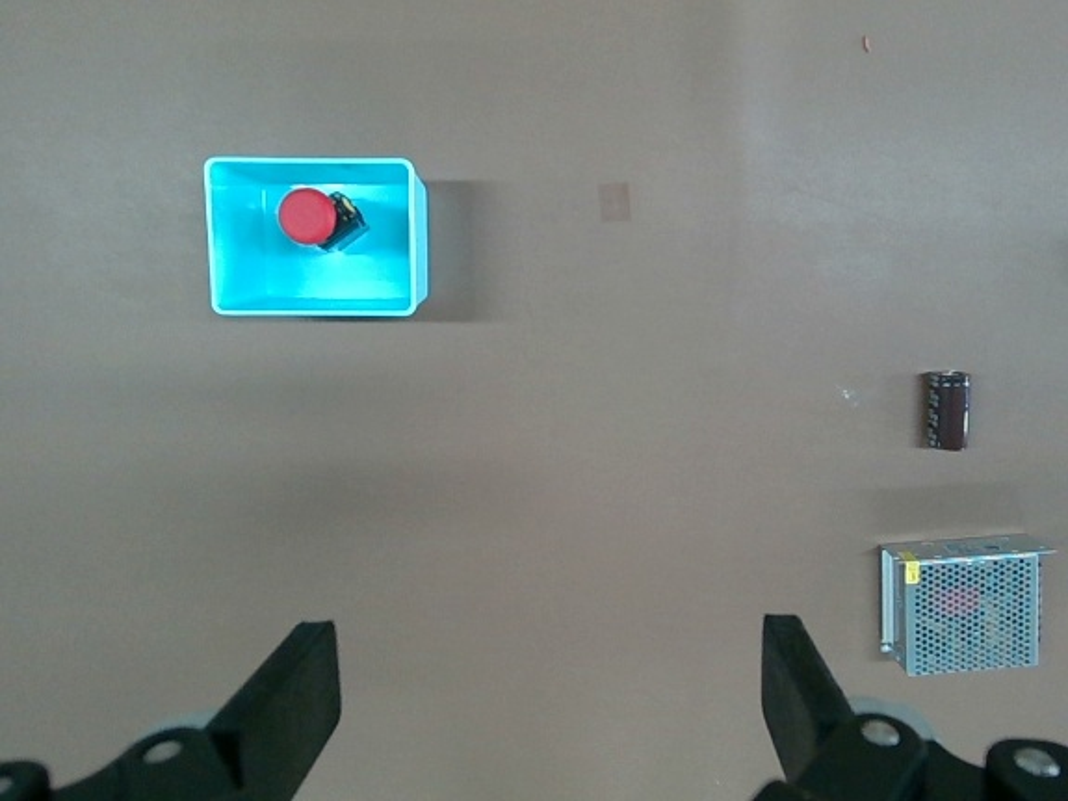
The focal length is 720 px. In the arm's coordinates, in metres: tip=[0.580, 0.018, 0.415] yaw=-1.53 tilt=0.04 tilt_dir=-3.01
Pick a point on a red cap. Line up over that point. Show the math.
Red cap: pixel (307, 216)
Spot straight below the gripper: (585, 370)
Gap right in the picture ~ -0.189 m
Gap up in the picture ~ 0.122 m
Picture right, in the arm's axes = (cos(yaw), sin(yaw)) = (cos(-1.53), sin(-1.53)) = (0.041, -0.999)
Picture up, in the arm's axes = (-sin(yaw), cos(yaw)) = (0.999, 0.041)
Move = gap right * picture right + gap up * picture up = -0.189 * (0.041, -0.999) + 0.122 * (0.999, 0.041) = (0.114, 0.194) m
Goal = tip + move = (0.580, 0.018) + (0.114, 0.194) = (0.694, 0.212) m
Length of the move = sqrt(0.114**2 + 0.194**2) = 0.225 m
Lined up already (within 0.02 m)? 0.225 >= 0.02, so no
